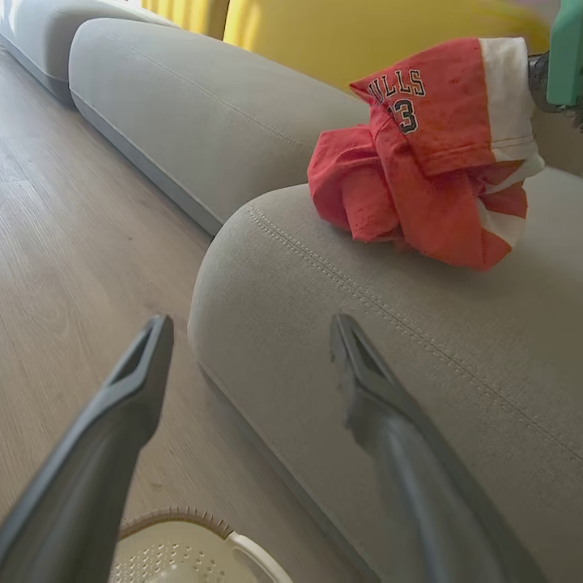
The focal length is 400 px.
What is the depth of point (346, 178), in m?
0.372
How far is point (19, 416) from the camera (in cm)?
54.3
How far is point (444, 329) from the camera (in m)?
0.330
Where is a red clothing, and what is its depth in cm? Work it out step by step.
Pixel: (434, 163)
Endpoints: (405, 242), (458, 39)
Size in the image = √((458 - 405)² + (242 - 39)²) = 210 px
Physical size ≈ 17.7 cm
Depth = focal length × physical size / size in the image = 400 × 17.7 / 210 = 33.7 cm
